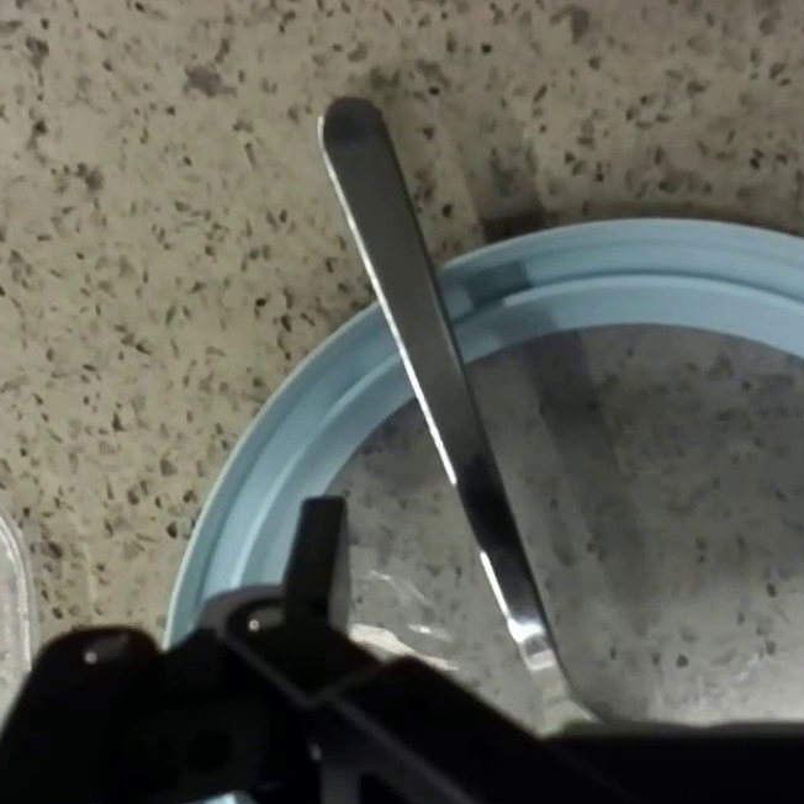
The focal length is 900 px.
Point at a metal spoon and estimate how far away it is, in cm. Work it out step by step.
Position in the image: (424, 333)
Opposite edges: (340, 98), (532, 673)
Apparent span = sqrt((532 - 340)^2 + (673 - 98)^2) = 606 px
Physical span ≈ 12.4 cm
Distance from the camera = focal length * physical span / apparent span = 900 * 12.4 / 606 = 18.4 cm
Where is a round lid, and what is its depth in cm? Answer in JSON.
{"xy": [671, 252], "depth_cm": 17.9}
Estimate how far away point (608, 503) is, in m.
0.188
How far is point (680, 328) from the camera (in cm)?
18.6
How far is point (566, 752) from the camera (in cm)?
9.3
